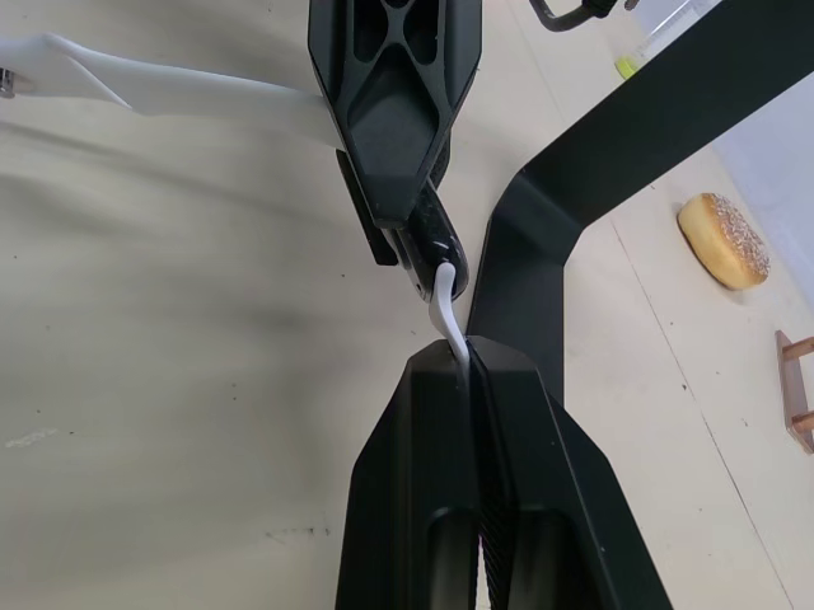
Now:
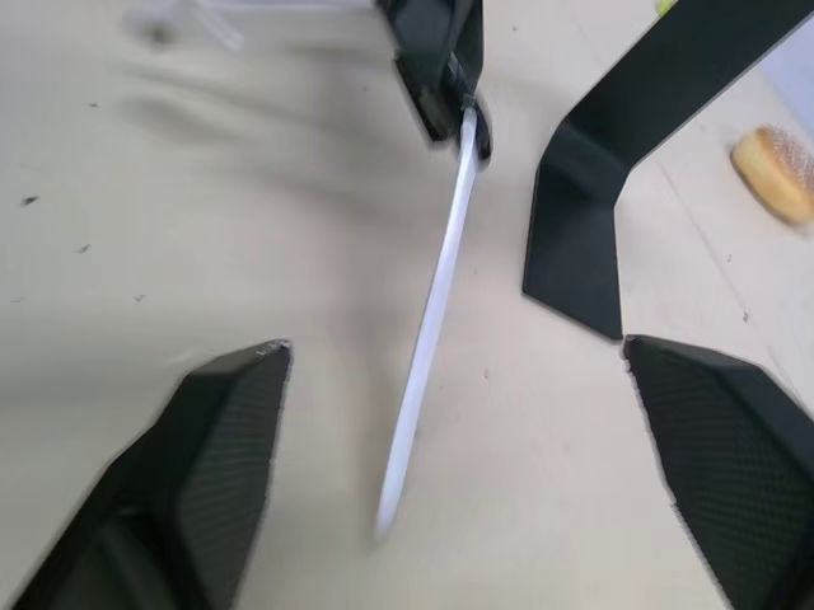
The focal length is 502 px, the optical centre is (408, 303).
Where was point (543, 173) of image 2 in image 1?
[495, 224]
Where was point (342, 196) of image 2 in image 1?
[267, 239]
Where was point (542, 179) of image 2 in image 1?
[493, 230]
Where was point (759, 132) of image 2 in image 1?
[705, 197]
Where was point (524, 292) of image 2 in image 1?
hidden
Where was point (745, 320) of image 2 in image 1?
[685, 390]
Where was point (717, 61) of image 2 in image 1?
[678, 132]
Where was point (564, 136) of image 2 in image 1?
[519, 188]
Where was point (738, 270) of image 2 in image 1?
[680, 335]
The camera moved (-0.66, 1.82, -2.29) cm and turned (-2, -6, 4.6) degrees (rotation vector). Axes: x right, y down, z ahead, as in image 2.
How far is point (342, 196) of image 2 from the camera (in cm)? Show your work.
Same point in image 1: (267, 239)
Lens distortion: small
Without the rotation = (267, 239) rotated by (2, 6, -4.6) degrees = (316, 232)
Parallax in y = 232 - 196 = 36 px
Pixels from centre = 232 - 303 = -71 px
Depth = (focal length * move down - pixels from centre * move ahead) / parallax = (502 * 1.82 - (-71) * (-2.29)) / 36 = (913.64 - 162.59) / 36 = 751.05 / 36 = 20.9 cm
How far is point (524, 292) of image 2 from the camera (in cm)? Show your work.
Same point in image 1: hidden, so can't triangulate
Depth by eye ~ 23.5 cm
